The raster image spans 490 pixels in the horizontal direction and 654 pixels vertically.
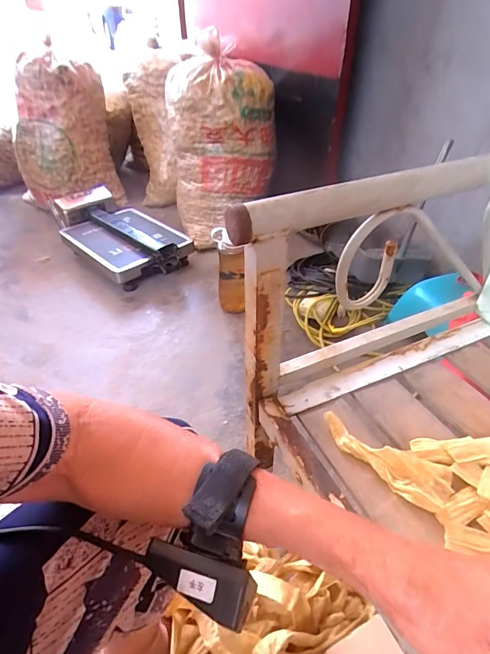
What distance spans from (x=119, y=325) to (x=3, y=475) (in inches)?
35.68

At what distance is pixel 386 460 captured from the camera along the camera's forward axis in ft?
1.24

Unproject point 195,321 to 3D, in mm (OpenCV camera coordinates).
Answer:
(-141, -16, 1088)

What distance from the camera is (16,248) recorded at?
4.527ft

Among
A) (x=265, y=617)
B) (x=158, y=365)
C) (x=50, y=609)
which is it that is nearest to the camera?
(x=50, y=609)

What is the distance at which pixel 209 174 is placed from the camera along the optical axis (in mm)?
1338

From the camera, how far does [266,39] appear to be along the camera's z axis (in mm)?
2333

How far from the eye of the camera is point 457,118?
41.81 inches

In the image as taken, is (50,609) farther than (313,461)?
No

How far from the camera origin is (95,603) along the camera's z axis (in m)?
0.27

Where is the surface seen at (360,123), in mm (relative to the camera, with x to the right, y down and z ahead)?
(409, -723, 1373)

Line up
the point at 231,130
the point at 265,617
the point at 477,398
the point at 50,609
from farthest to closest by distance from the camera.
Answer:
the point at 231,130 > the point at 265,617 > the point at 477,398 > the point at 50,609

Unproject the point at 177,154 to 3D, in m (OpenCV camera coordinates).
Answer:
(-0.245, -0.623, 1.401)

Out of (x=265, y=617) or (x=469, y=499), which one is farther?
(x=265, y=617)

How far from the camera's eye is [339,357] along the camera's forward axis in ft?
1.58

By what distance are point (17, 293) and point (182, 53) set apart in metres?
0.92

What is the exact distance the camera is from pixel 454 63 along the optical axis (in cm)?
98.5

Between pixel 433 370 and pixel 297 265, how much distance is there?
2.749ft

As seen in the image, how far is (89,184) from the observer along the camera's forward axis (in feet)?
4.86

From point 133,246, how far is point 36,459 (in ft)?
3.52

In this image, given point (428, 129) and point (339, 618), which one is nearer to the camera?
point (339, 618)

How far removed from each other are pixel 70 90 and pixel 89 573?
1.51 metres

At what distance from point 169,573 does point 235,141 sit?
53.11 inches
